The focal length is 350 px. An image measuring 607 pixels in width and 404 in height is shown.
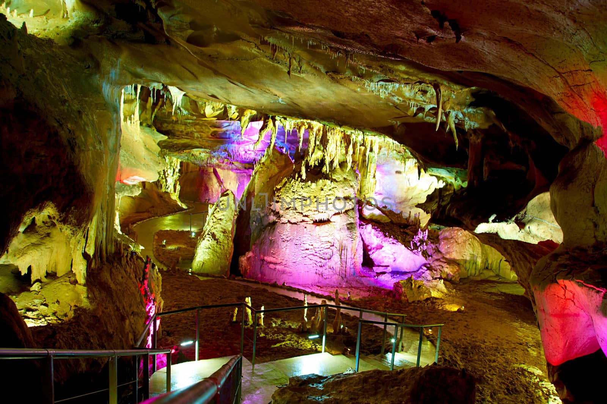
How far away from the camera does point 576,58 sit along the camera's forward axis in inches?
121

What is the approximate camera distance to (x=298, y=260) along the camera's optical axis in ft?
45.2

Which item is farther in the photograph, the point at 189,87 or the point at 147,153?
the point at 147,153

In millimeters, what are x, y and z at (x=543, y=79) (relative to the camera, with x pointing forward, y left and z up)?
(3695, -2521, 1284)

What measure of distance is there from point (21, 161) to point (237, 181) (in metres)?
16.3

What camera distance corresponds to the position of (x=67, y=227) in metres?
4.68

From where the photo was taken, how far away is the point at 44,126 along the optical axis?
4.07m

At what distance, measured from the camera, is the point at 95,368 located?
14.0 feet

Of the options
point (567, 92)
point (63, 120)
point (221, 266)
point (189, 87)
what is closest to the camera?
point (567, 92)

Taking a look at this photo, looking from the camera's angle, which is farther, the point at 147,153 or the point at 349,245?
the point at 349,245

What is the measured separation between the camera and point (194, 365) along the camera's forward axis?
5.05 meters

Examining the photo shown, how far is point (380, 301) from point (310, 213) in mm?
4238

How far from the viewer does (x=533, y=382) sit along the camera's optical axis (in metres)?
7.44

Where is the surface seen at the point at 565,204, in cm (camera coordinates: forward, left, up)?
(482, -359, -3)

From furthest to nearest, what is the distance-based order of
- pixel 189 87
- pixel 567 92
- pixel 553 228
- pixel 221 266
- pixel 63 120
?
pixel 221 266
pixel 189 87
pixel 553 228
pixel 63 120
pixel 567 92

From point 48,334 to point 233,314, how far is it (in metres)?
5.30

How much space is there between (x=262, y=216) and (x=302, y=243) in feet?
7.01

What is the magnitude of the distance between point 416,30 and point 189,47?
3.69 meters

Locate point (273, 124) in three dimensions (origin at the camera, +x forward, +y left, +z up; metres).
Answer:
(10.20, 0.86, 2.23)

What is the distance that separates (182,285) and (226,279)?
187cm

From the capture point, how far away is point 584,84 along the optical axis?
10.8ft

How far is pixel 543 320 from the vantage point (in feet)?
16.9

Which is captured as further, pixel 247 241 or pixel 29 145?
pixel 247 241
